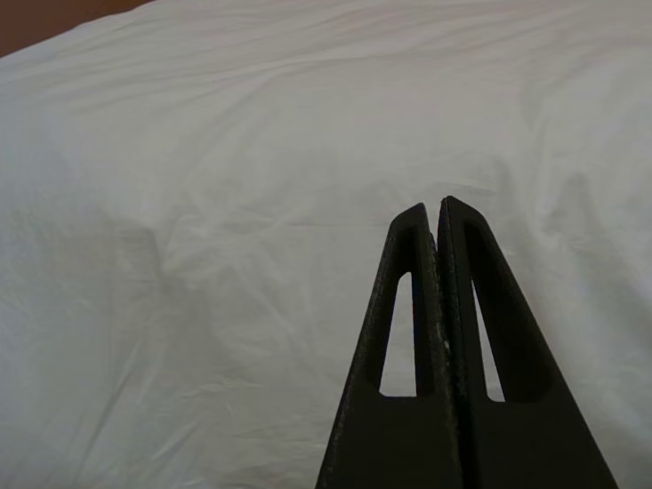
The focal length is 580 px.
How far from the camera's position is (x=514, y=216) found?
436 millimetres

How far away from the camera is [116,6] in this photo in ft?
7.95

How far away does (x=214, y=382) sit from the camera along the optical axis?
1.642 ft

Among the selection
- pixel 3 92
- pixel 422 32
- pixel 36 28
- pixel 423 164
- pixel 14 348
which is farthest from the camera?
pixel 36 28

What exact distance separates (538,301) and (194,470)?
0.34 metres

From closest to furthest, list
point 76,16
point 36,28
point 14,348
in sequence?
point 14,348 < point 36,28 < point 76,16

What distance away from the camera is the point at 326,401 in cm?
46.7

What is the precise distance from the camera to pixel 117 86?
61.4cm

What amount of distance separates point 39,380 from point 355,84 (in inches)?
15.06

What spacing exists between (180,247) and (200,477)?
0.709 feet

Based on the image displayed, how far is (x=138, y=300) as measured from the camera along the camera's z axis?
1.639 ft

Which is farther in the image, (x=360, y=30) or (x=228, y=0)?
(x=228, y=0)

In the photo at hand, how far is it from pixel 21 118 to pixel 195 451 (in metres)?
0.35

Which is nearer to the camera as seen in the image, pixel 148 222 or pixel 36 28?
pixel 148 222

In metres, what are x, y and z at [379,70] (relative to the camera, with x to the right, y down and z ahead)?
(0.054, -0.173, 0.572)

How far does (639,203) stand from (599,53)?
186 mm

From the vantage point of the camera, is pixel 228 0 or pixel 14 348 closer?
pixel 14 348

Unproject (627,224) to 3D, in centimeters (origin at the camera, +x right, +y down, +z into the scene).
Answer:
(23.2, -1.6, 42.3)

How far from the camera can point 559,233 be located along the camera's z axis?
1.416 ft

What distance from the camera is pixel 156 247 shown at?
19.17 inches

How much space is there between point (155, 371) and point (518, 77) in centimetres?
41.5

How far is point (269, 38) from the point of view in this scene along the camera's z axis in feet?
2.40

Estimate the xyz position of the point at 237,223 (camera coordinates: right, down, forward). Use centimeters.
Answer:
(-7.0, -1.7, 47.9)
